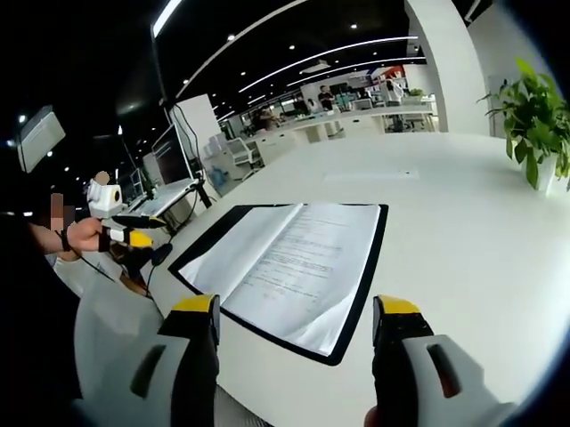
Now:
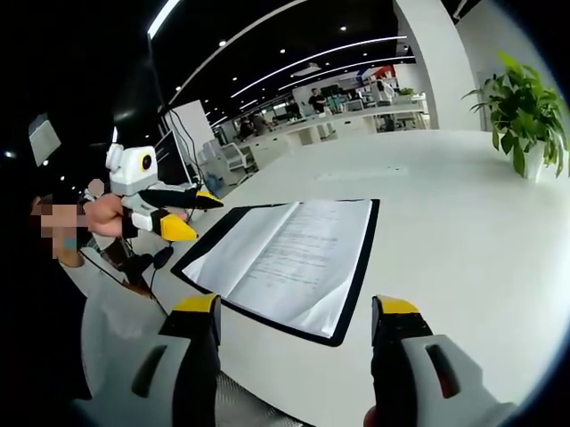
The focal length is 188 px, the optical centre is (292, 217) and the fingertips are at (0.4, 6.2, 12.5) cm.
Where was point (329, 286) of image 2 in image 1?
[330, 300]
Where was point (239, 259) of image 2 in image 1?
[237, 263]
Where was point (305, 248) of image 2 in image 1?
[307, 256]
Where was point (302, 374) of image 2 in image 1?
[297, 393]
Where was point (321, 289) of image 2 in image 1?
[322, 303]
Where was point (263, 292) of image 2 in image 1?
[259, 302]
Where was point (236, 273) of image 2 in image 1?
[233, 278]
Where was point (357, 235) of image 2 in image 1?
[363, 244]
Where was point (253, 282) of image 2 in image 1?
[250, 290]
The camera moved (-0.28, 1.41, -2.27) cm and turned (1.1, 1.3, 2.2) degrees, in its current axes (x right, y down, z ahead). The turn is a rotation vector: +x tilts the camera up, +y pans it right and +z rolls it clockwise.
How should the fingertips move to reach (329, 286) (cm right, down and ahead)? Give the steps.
In image 1: (330, 300)
Lens distortion: too large to triangulate
Depth: about 24.0 cm
Right of the camera: about 5.0 cm
Down from the camera: about 9.3 cm
From the fingertips = (right, down, depth) - fingertips = (5.0, 9.3, 24.0) - (0.4, 6.2, 12.5) = (4.6, 3.1, 11.5) cm
Between the fingers? no
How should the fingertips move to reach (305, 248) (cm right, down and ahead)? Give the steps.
In image 1: (307, 256)
Lens distortion: small
With the camera's turn undone = (307, 256) rotated by (-1.1, -1.3, -2.2) degrees = (304, 259)
Shift in y = 259 - 248 = 11 px
Pixels from centre = 259 - 217 = 42 px
Depth = (focal length * move down - pixels from centre * move ahead) / shift = (188 * 1.41 - 42 * (-2.27)) / 11 = (265.08 - (-95.34)) / 11 = 360.42 / 11 = 32.8 cm
Right of the camera = (x - centre x) * depth / focal length = (305 - 292) * 32.8 / 188 = 2.3 cm
Down from the camera = (y - centre y) * depth / focal length = (248 - 217) * 32.8 / 188 = 5.4 cm
From the fingertips = (right, down, depth) - fingertips = (2.3, 5.4, 32.8) - (0.4, 6.2, 12.5) = (1.9, -0.8, 20.3) cm
Between the fingers? no
